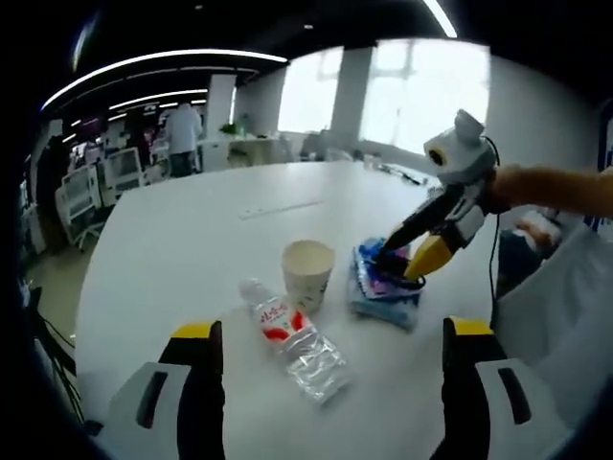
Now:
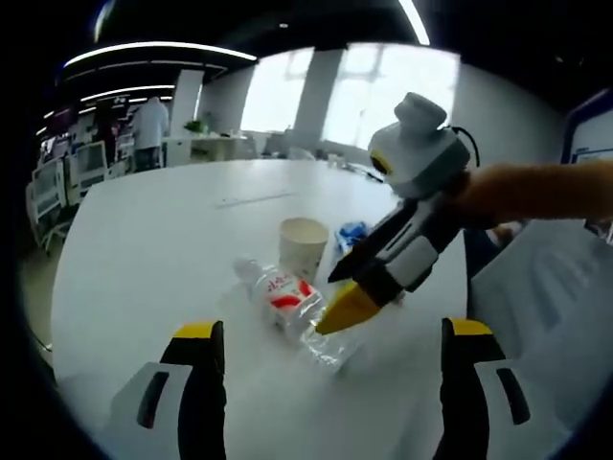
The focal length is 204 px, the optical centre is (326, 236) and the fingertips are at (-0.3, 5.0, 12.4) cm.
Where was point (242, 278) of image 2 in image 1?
[247, 299]
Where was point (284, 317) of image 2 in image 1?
[275, 348]
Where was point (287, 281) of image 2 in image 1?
[281, 312]
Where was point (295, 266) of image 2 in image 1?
[298, 294]
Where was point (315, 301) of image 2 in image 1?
[304, 337]
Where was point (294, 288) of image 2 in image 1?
[286, 321]
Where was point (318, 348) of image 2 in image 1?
[307, 379]
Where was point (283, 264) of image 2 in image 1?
[288, 290]
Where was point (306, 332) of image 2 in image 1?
[293, 363]
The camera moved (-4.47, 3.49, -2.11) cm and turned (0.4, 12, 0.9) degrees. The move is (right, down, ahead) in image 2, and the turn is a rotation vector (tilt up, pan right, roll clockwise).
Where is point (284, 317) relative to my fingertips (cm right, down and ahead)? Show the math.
In image 1: (275, 348)
Lens distortion: too large to triangulate
Depth by eye ≈ 18.1 cm
Right of the camera ≈ -4.0 cm
Down from the camera ≈ 7.8 cm
From the fingertips = (right, down, depth) - fingertips = (-4.0, 7.8, 18.1) - (-0.3, 5.0, 12.4) = (-3.7, 2.8, 5.7) cm
Between the fingers? no
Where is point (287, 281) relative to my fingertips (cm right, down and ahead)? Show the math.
In image 1: (281, 312)
Lens distortion: small
With the camera's turn undone = (281, 312) rotated by (-0.4, -12, -0.9) degrees = (234, 320)
Disparity in x = 234 - 287 = -53 px
Pixels from centre = 234 - 326 = -92 px
Depth = (focal length × move right - pixels from centre × move ahead) / disparity = (204 × (-4.47) - (-92) × (-2.11)) / (-53) = (-911.88 - 194.12) / (-53) = -1106 / (-53) = 20.9 cm
Right of the camera = (x - centre x) × depth / focal length = (287 - 326) × 20.9 / 204 = -4.0 cm
Down from the camera = (y - centre y) × depth / focal length = (281 - 236) × 20.9 / 204 = 4.6 cm
From the fingertips = (right, down, depth) - fingertips = (-4.0, 4.6, 20.9) - (-0.3, 5.0, 12.4) = (-3.7, -0.4, 8.5) cm
Between the fingers? no
